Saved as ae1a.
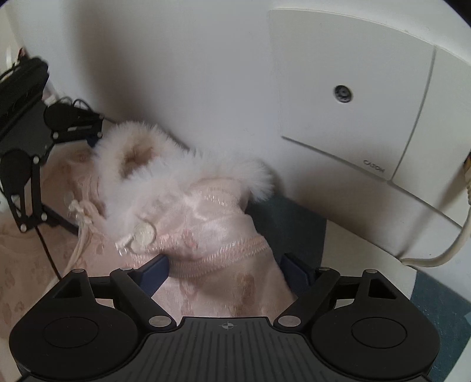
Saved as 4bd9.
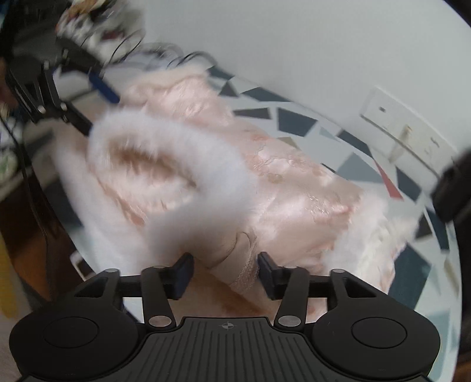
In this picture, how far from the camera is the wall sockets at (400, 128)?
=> ~40.7 cm
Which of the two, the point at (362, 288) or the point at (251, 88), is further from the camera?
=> The point at (251, 88)
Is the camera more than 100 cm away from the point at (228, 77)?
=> No
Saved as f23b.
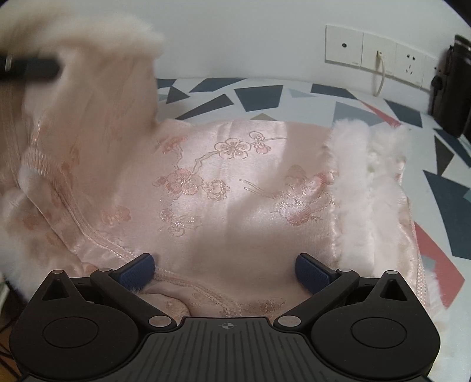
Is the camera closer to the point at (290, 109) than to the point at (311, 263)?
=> No
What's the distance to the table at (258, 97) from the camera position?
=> ~39.4 cm
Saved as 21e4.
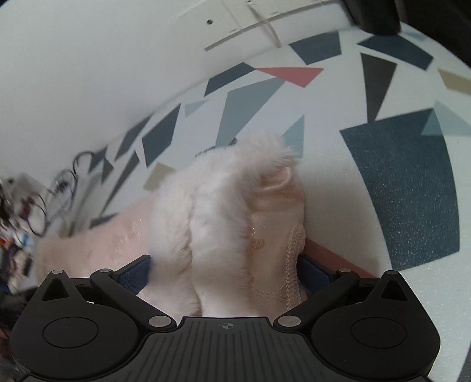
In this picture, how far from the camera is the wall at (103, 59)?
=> ~36.4 cm
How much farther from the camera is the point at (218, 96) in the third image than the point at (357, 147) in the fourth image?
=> 23.9 cm
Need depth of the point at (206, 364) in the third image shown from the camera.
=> ~4.2 cm
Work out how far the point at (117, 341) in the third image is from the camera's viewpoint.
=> ~4.7 cm
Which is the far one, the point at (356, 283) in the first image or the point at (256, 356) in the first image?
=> The point at (356, 283) in the first image
